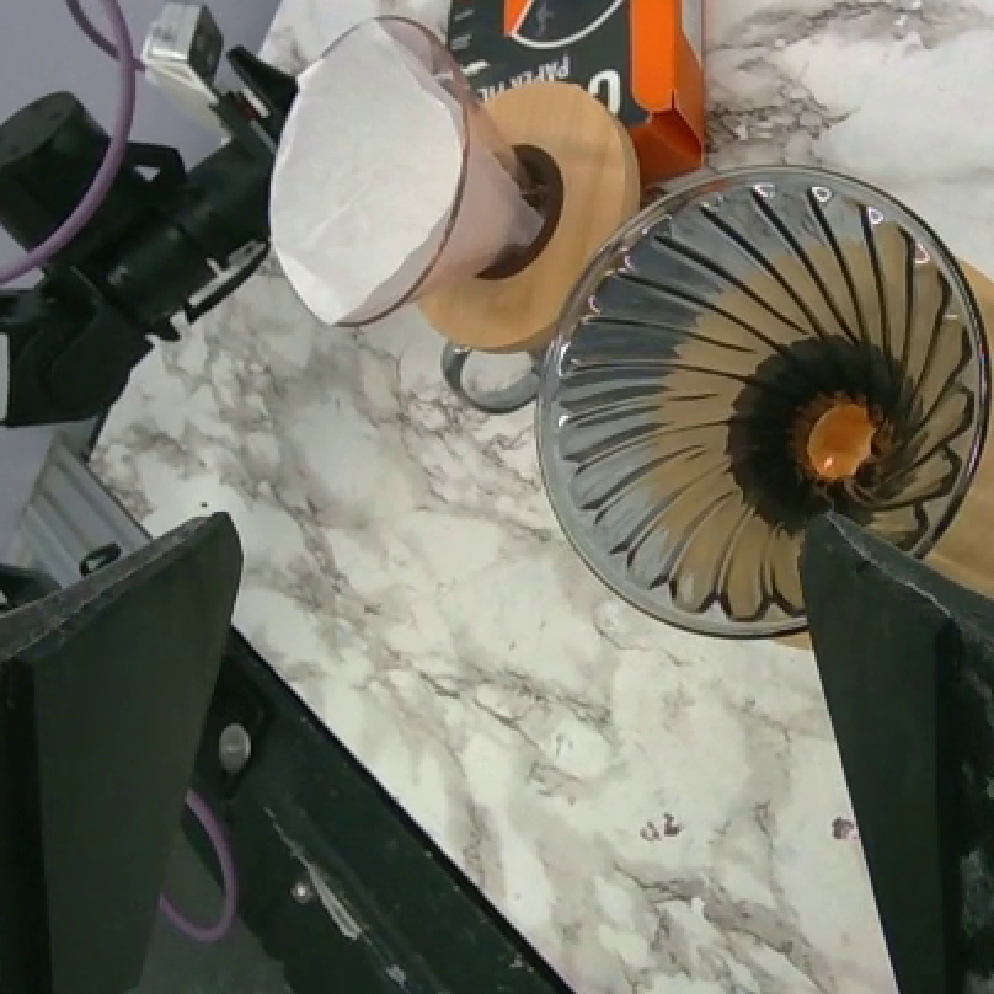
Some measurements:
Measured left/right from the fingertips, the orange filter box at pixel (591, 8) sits 1.1 inches right.
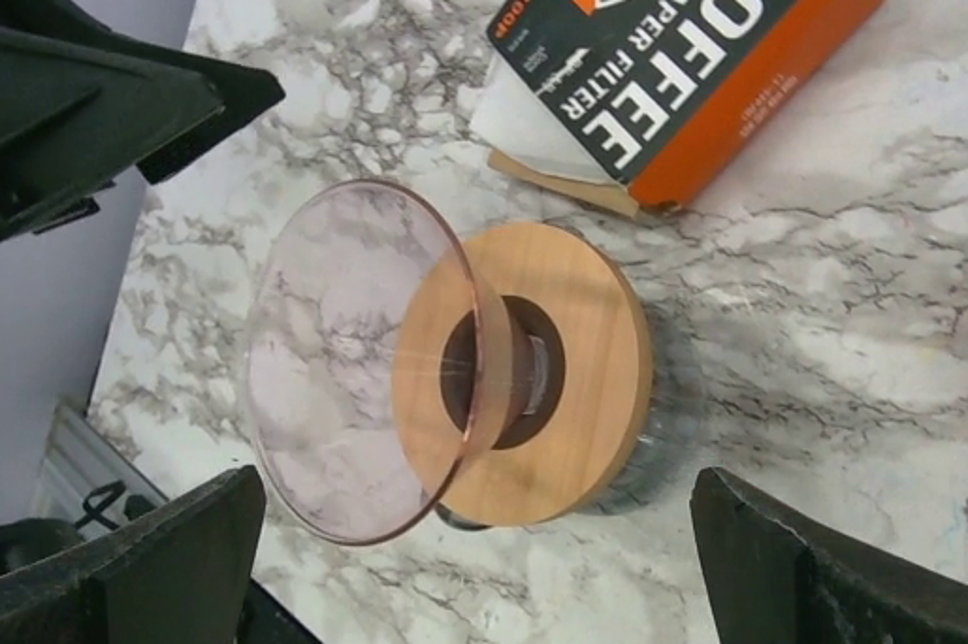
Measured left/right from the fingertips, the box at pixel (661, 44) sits 3.0 inches right.
